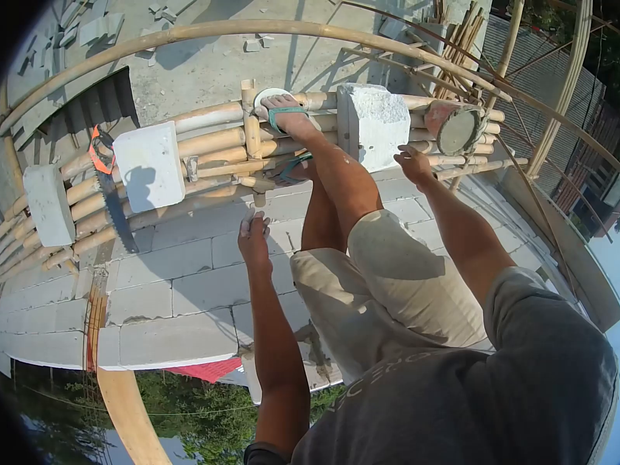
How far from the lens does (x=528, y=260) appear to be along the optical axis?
1001mm

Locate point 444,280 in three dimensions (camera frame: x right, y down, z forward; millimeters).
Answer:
(242, 88, 376)

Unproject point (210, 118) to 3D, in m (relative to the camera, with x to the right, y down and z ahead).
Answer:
(-0.309, -0.341, 0.621)

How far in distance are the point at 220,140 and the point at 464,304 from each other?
77.5 cm

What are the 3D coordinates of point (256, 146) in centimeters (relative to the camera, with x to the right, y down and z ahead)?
(-18.0, -27.9, 72.9)

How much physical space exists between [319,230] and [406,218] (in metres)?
0.775

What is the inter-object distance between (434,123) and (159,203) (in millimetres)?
1039

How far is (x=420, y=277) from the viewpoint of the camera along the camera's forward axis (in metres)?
0.381

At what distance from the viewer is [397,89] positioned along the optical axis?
213.5 centimetres

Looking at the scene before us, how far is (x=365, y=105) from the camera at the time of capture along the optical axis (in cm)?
63.2

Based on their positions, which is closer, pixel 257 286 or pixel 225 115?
pixel 257 286

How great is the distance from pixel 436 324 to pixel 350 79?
243.6 centimetres

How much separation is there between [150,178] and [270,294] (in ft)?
1.677

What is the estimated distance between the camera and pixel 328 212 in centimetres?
63.0

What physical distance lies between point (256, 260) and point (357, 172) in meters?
0.289

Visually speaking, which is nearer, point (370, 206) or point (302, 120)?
point (370, 206)

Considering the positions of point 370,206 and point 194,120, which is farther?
point 194,120

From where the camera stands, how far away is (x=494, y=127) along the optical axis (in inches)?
36.70

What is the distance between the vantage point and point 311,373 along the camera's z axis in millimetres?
711

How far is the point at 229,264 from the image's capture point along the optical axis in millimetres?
1034

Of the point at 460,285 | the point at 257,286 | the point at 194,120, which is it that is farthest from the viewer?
the point at 194,120

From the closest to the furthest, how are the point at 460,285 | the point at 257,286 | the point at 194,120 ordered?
the point at 460,285
the point at 257,286
the point at 194,120

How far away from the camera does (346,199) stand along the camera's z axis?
1.609 ft
